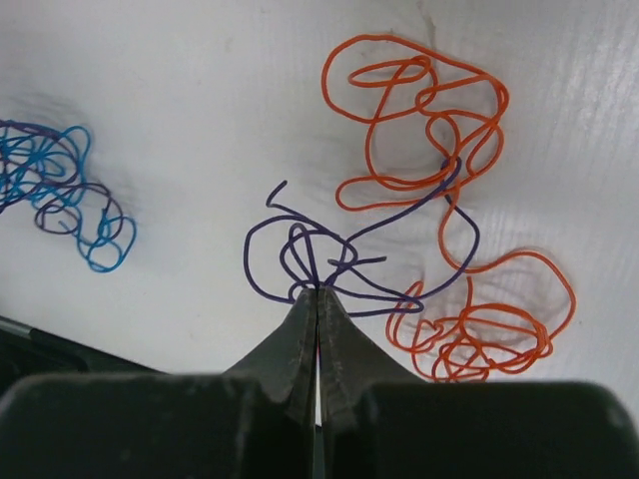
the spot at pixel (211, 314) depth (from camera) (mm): 281
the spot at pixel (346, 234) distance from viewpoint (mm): 219
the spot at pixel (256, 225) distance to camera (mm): 238
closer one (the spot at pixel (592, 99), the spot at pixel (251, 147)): spot at pixel (592, 99)
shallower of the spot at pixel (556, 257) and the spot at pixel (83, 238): spot at pixel (556, 257)
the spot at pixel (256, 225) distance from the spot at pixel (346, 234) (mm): 53
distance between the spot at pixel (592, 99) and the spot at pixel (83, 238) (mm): 305
